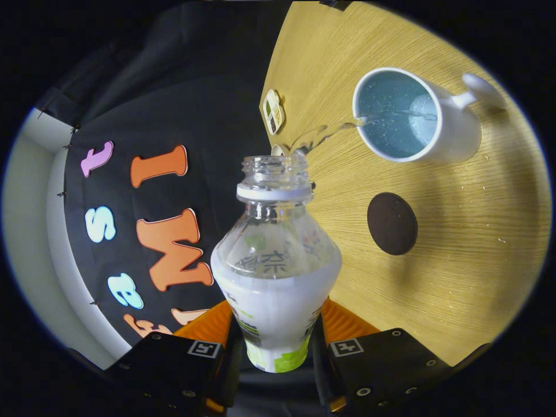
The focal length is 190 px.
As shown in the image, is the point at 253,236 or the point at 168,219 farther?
the point at 168,219

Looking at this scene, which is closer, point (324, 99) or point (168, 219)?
point (324, 99)

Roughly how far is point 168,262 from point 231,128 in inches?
27.65

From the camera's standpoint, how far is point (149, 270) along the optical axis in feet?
2.126

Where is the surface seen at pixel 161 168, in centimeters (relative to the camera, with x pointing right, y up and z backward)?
(-49.6, 20.0, -68.6)

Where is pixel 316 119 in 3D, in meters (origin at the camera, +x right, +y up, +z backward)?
(0.085, 0.226, -0.372)

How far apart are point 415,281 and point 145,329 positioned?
46.49 inches

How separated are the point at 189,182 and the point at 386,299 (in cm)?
77.9

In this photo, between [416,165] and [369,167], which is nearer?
[416,165]

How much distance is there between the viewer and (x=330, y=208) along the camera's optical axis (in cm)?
44.4

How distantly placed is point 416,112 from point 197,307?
3.172 feet

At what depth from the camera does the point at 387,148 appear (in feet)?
0.508

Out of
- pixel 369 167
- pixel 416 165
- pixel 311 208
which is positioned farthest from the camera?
pixel 311 208

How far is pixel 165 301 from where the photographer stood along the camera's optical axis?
0.648m

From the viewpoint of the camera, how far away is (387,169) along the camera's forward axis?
24.7 centimetres

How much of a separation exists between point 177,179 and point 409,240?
788 mm

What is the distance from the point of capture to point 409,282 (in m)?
0.239

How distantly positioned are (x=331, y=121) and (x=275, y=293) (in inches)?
14.43

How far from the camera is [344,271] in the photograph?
450 mm

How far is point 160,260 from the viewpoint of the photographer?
65.6cm

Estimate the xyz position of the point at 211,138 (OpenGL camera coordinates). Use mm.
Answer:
(-281, 344, -727)

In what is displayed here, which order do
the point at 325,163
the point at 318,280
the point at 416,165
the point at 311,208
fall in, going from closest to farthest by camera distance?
1. the point at 318,280
2. the point at 416,165
3. the point at 325,163
4. the point at 311,208

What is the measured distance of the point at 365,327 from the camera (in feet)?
0.263
